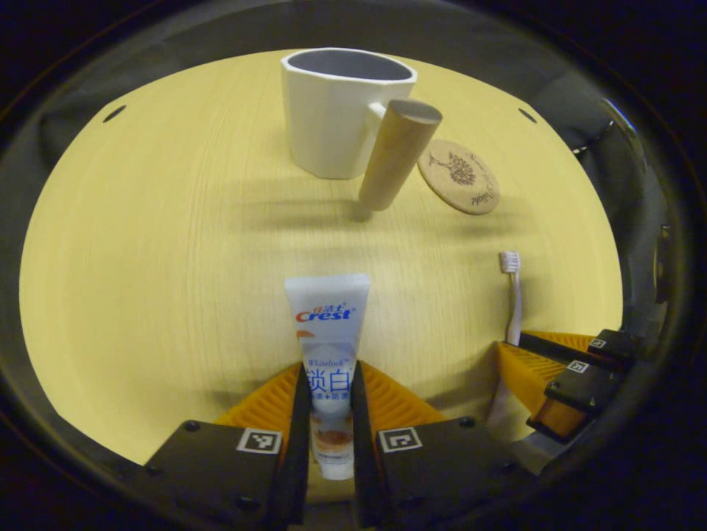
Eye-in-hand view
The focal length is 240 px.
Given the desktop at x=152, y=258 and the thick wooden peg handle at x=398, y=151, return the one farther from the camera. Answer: the desktop
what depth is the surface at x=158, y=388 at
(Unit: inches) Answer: 4.3 in
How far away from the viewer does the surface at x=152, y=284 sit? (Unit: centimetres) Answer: 12.8 cm
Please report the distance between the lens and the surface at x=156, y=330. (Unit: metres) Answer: 0.120 m
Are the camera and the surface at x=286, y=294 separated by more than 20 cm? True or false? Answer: false
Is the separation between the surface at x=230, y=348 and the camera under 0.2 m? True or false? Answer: true
